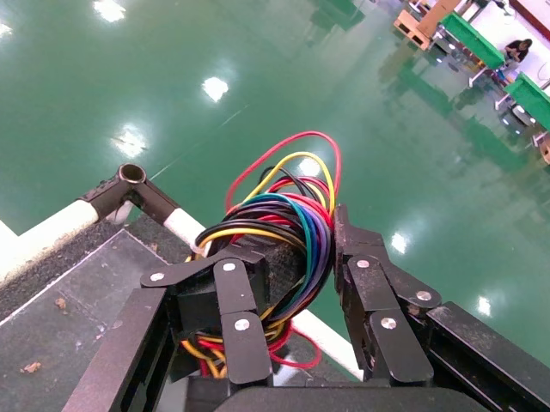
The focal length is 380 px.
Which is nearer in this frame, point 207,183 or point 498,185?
point 207,183

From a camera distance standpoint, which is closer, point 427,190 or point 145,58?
point 145,58

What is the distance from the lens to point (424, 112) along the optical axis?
348.5 centimetres

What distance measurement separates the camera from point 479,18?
5.07 meters

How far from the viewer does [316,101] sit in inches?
103.39

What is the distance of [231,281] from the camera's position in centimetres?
11.0

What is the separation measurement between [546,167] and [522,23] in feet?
7.46

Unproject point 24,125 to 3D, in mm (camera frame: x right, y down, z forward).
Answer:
(-946, -304, 1482)

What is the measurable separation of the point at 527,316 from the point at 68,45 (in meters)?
3.15

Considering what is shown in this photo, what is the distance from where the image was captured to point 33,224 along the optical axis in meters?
1.29

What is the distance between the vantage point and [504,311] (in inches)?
92.91

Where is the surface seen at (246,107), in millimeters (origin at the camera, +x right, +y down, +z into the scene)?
(-160, -561, 2162)

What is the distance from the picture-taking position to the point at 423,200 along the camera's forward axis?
2637mm

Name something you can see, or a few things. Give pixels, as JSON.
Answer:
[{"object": "looped coloured wires", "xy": [295, 233]}]

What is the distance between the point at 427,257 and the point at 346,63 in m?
1.86

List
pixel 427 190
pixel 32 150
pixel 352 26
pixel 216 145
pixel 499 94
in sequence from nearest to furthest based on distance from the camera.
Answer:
pixel 32 150 → pixel 216 145 → pixel 427 190 → pixel 352 26 → pixel 499 94

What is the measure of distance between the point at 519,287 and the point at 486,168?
133.9cm

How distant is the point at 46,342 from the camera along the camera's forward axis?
1.186 feet
